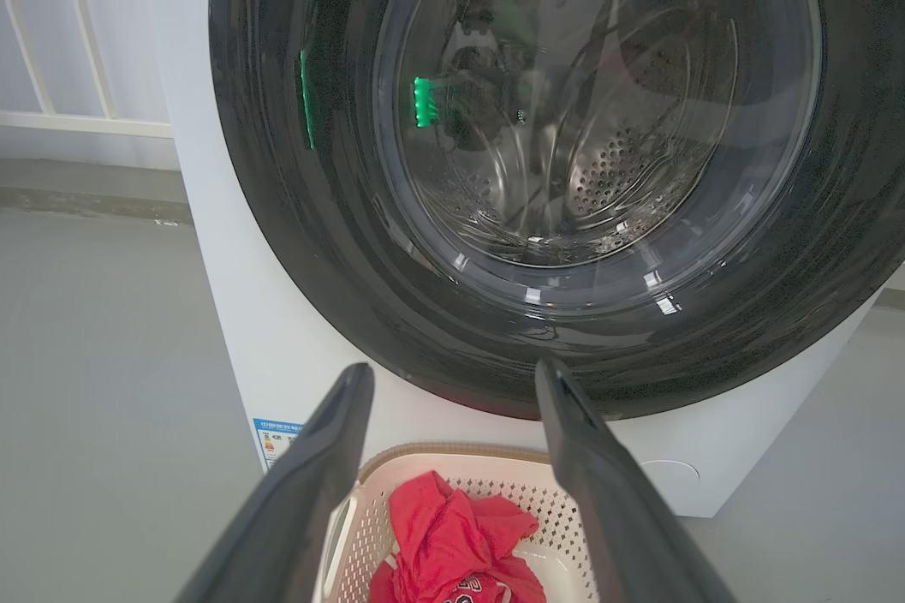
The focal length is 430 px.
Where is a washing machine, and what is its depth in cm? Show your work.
Position in the image: (622, 187)
Edges: (205, 258), (902, 258)
Apparent span = 902 - 205 = 697 px
Physical span ≈ 51.0 cm
Depth = focal length * physical span / apparent span = 430 * 51.0 / 697 = 31.5 cm
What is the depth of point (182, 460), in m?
0.552
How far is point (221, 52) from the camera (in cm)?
23.5
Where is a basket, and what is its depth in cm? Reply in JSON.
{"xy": [508, 472], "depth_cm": 46.3}
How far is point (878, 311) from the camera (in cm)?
105.9
